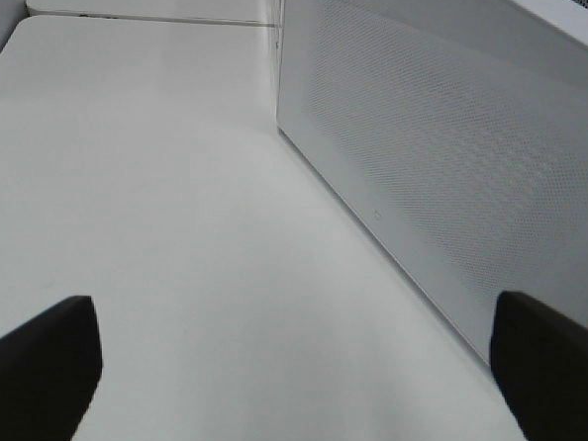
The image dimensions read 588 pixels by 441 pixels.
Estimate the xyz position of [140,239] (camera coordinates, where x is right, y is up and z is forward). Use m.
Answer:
(-0.136, -0.017, 0.437)

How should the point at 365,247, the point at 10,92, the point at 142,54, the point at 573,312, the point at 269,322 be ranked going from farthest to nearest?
1. the point at 142,54
2. the point at 10,92
3. the point at 365,247
4. the point at 269,322
5. the point at 573,312

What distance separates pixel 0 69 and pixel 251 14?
32.7 centimetres

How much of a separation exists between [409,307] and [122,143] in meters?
0.330

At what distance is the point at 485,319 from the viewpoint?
0.361 m

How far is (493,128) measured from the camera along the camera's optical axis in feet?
0.944

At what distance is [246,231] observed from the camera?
448mm

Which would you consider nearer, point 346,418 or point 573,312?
point 573,312

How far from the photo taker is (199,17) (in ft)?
2.208

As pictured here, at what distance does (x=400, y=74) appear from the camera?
0.338m

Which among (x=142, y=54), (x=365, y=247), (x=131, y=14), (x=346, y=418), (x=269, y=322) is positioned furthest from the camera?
(x=131, y=14)

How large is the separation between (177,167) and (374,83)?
0.741 ft

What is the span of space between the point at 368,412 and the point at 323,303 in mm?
91

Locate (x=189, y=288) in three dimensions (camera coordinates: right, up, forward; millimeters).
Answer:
(-86, -56, 409)

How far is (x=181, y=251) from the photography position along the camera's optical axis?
0.431 m

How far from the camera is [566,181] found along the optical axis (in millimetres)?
260

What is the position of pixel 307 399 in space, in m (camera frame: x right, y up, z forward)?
(0.010, -0.129, 0.357)

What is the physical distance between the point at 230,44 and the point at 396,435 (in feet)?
1.648

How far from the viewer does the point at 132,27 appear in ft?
2.132

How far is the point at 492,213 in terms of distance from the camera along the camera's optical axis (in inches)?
12.33

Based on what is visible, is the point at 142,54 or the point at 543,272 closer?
the point at 543,272

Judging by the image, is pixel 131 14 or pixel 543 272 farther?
pixel 131 14

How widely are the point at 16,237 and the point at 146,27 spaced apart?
35.4 cm
